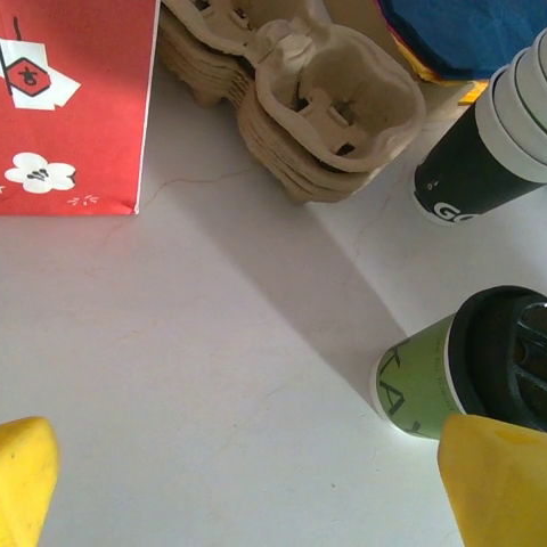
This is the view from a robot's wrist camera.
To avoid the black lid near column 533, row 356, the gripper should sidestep left.
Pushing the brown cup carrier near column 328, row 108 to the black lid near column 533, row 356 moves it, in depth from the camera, closer
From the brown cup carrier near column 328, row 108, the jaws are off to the left as seen in the photo.
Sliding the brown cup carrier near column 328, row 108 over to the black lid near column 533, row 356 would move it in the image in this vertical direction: down.
